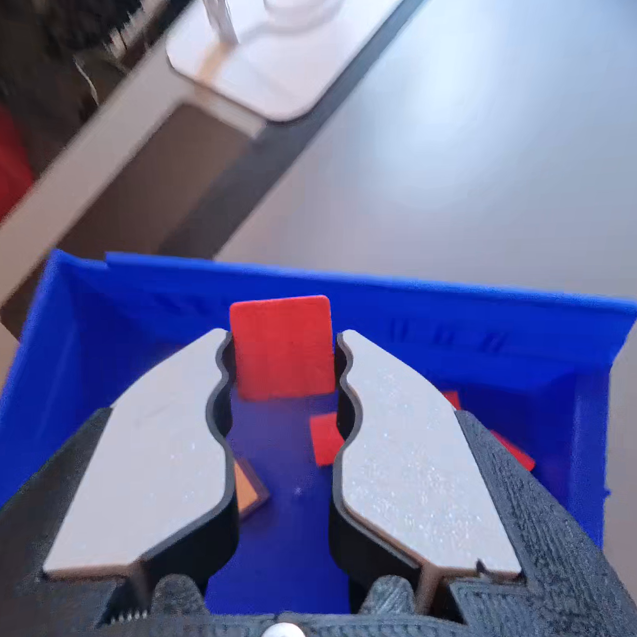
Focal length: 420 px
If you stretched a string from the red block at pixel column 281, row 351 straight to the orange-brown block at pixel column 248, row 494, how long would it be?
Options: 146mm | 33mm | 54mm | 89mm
146mm
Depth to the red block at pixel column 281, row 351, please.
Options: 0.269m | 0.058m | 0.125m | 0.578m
0.125m
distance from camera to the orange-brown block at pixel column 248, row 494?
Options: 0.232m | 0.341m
0.232m
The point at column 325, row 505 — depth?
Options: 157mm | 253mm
253mm
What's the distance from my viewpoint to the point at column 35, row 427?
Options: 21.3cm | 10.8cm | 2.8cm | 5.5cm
21.3cm
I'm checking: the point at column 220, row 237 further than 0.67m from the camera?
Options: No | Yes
No
